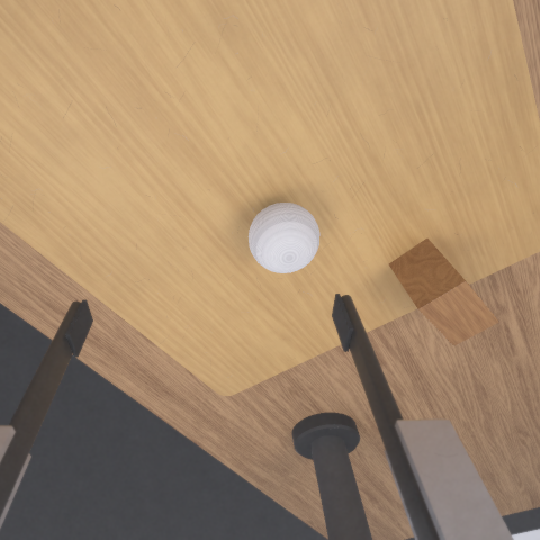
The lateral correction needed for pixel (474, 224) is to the right.
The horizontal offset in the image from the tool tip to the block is 18 cm to the right.
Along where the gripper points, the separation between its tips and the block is 11 cm.
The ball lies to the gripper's right.
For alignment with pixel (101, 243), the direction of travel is left.
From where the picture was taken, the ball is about 27 cm away.
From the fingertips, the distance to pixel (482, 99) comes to 26 cm.
